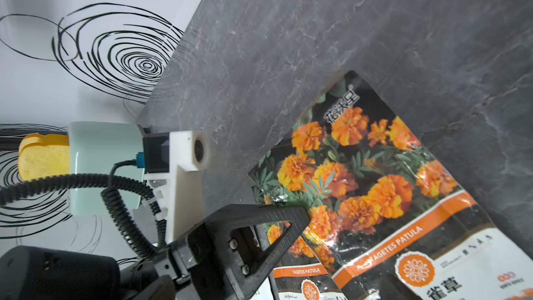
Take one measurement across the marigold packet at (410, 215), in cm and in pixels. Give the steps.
Physical span ~ 11.0 cm
Edge pixels: (337, 285), (452, 177)
Span in pixels = sqrt((452 - 337)**2 + (285 - 177)**2) = 158 px
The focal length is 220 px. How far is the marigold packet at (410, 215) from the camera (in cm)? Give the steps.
Depth = focal length * physical span / span in pixels = 220 * 11.0 / 158 = 15.3 cm
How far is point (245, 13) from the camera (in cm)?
31.1
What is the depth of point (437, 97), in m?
0.16
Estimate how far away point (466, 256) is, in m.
0.14
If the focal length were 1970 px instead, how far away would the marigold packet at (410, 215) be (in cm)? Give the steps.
Depth = focal length * physical span / span in pixels = 1970 * 11.0 / 158 = 137.2 cm
